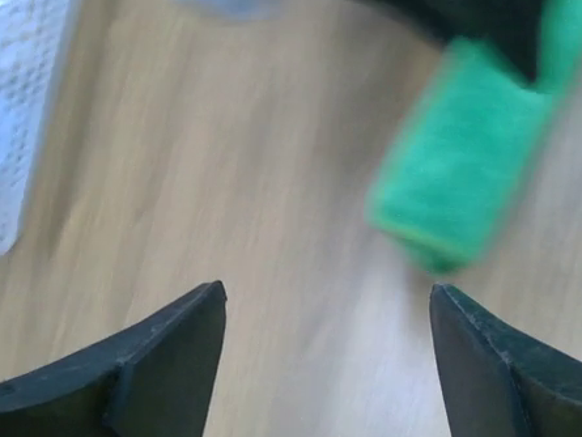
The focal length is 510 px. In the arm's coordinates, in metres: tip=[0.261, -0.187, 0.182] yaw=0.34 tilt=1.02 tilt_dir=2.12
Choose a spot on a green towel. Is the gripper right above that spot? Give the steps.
Green towel: at (449, 179)
Spot straight below the gripper: (428, 288)
Gap right in the image: about 0.017 m
Gap up in the image: about 0.060 m
Image right, in the arm's axes = (cos(yaw), sin(yaw)) = (cos(0.34), sin(0.34)) = (0.943, 0.333)
Image up, in the arm's axes = (-sin(yaw), cos(yaw)) = (-0.333, 0.943)
Move = gap right * image right + gap up * image up = 0.017 * (0.943, 0.333) + 0.060 * (-0.333, 0.943) = (-0.004, 0.062) m
New position = tip + move = (0.261, -0.187) + (-0.004, 0.062) = (0.257, -0.125) m
Distance to move = sqrt((-0.004)^2 + 0.062^2) = 0.062 m
Lined up (within 0.02 m)? 0.062 >= 0.02, so no
